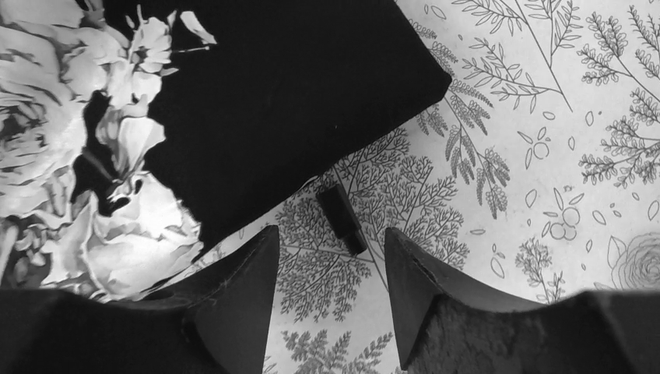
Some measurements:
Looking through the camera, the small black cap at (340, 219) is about 16 centimetres away.
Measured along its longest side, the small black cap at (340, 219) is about 3 centimetres.
